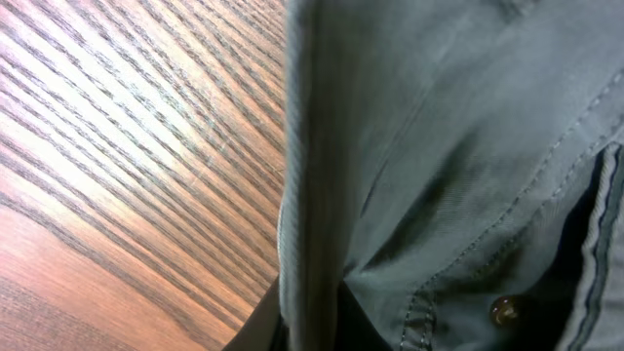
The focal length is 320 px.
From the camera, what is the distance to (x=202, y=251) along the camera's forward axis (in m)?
0.131

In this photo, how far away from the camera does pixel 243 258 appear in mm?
132

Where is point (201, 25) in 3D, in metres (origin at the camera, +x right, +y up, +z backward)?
(-0.034, 0.046, -0.095)

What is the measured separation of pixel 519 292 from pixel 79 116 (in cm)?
18.9

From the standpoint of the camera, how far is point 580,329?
142mm

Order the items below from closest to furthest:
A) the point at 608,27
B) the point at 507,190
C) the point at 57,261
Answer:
1. the point at 608,27
2. the point at 507,190
3. the point at 57,261

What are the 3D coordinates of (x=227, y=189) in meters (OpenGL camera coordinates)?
(-0.032, -0.005, -0.119)

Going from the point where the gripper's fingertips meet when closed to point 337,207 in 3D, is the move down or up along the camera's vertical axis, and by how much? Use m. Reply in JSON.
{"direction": "up", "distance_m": 0.022}

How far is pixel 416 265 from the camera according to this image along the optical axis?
129 millimetres

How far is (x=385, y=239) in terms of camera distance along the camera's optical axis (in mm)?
123

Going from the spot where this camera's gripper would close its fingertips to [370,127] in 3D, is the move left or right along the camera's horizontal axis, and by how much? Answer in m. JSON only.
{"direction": "right", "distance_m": 0.020}

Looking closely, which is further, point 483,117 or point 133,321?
point 133,321

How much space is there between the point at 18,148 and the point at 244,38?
9.5 centimetres

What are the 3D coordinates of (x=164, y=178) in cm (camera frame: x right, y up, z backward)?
(-5.6, -0.1, -11.8)

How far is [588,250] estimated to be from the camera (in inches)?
5.00

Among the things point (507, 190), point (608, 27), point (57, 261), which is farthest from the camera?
point (57, 261)

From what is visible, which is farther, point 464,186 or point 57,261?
point 57,261

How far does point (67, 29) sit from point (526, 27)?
14.0 cm

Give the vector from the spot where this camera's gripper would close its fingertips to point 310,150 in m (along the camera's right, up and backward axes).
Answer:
(0.000, 0.042, -0.014)

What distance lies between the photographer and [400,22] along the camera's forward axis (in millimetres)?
93

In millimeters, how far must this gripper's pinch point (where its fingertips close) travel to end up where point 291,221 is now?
29

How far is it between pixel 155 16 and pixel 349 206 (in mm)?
88

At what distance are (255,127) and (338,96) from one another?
0.030m

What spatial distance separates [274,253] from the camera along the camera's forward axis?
5.12 inches

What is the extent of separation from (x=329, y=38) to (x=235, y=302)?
0.383 feet

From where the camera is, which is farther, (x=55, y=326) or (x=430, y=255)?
(x=55, y=326)

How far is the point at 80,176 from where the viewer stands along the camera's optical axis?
0.391ft
